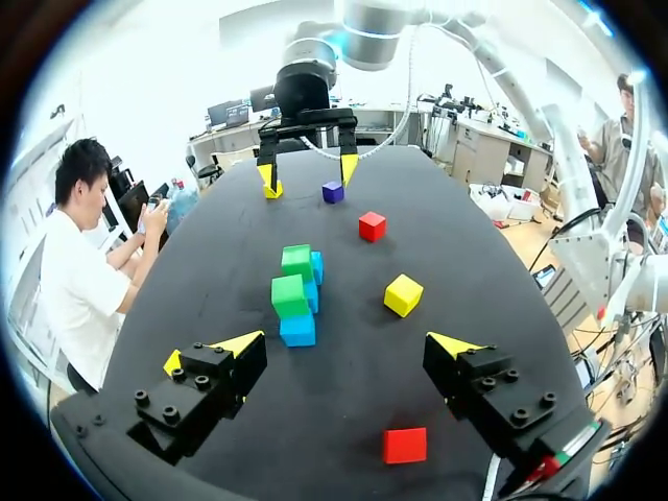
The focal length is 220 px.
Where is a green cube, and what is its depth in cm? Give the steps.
Location: (288, 294)
Opposite edges: (284, 277), (292, 317)
Span in pixels = √((292 − 284)² + (317 − 277)²) = 41 px
True span ≈ 4.0 cm
Distance from the camera = focal length × true span / span in pixels = 220 × 4.0 / 41 = 21.5 cm
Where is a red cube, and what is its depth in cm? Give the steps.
Location: (372, 223)
Opposite edges: (372, 212), (372, 241)
Span in pixels = 241 − 212 = 29 px
True span ≈ 4.5 cm
Distance from the camera = focal length × true span / span in pixels = 220 × 4.5 / 29 = 34.1 cm
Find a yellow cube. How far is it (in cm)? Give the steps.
Location: (402, 292)
Opposite edges: (392, 309), (412, 280)
Span in pixels = √((412 − 392)² + (309 − 280)²) = 35 px
True span ≈ 3.9 cm
Distance from the camera = focal length × true span / span in pixels = 220 × 3.9 / 35 = 24.5 cm
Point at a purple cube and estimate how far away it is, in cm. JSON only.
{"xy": [332, 190], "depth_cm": 40.5}
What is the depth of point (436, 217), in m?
0.377
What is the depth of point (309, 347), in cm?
21.7
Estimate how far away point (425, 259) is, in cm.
30.2
